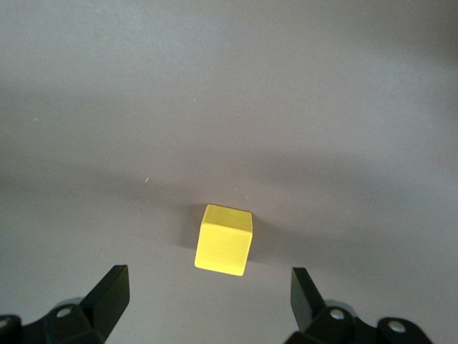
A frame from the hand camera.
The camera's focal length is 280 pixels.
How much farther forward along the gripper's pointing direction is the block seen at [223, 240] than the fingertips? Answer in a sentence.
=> The block seen at [223, 240] lies ahead of the gripper tips, along the gripper axis, by 9.7 cm.
